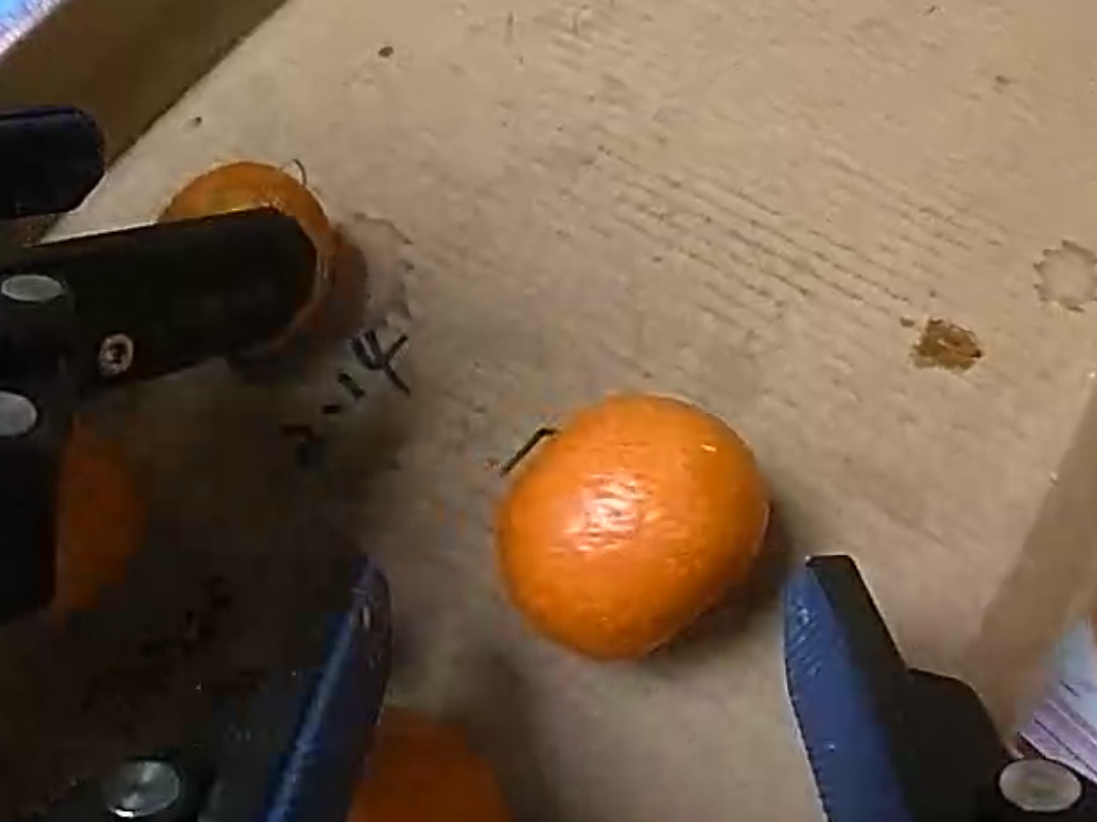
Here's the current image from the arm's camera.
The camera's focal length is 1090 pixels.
measured depth of the fruit at [634, 517] - 5.1 in
measured depth of the brown cardboard box - 8.5 in
the fruit at [634, 517] span across - 1.4 in
